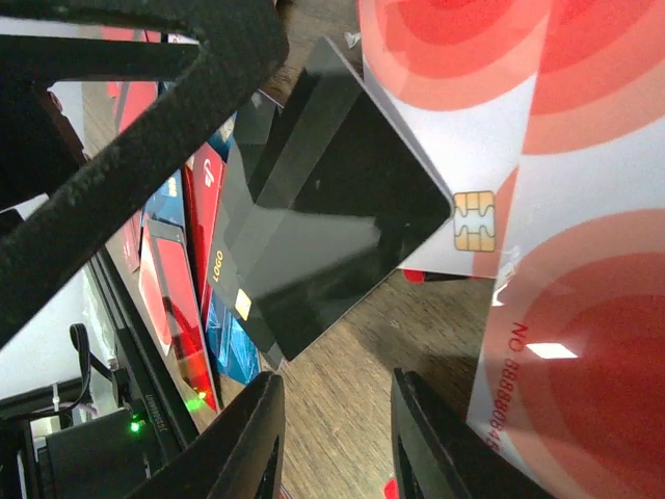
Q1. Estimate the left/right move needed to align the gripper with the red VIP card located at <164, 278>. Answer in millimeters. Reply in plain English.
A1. Centering the tool tip on the red VIP card located at <164, 278> calls for a sideways translation of 94 mm to the left.

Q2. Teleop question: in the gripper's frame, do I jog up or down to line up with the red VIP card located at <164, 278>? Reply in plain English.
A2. For pointing at the red VIP card located at <164, 278>, the required vertical shift in the tool frame is down.

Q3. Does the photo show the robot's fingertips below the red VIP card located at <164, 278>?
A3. Yes.

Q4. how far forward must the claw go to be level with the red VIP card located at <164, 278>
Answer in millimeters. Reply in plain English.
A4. The fingertips would draw level with the red VIP card located at <164, 278> after a forward move of 121 mm.

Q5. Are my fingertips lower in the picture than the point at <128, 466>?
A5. No.

